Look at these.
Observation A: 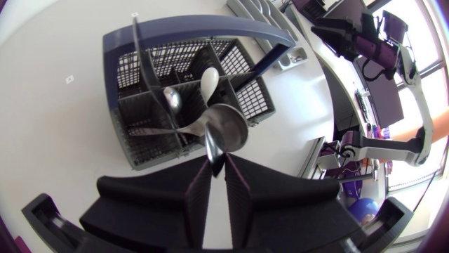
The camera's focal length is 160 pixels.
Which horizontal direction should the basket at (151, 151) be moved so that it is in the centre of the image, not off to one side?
Right.
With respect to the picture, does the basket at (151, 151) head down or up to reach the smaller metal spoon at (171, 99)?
Up.
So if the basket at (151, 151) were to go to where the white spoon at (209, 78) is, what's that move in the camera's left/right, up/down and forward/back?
Right 99 millimetres / up 104 millimetres / back 49 millimetres.
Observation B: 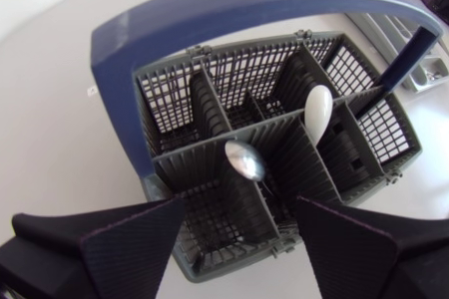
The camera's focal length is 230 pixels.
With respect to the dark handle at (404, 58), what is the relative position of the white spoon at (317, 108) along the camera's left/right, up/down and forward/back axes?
Left 83 millimetres / down 46 millimetres / forward 10 millimetres.
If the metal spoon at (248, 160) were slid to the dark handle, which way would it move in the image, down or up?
Up.
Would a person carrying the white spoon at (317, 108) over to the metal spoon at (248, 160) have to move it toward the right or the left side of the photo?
Left.
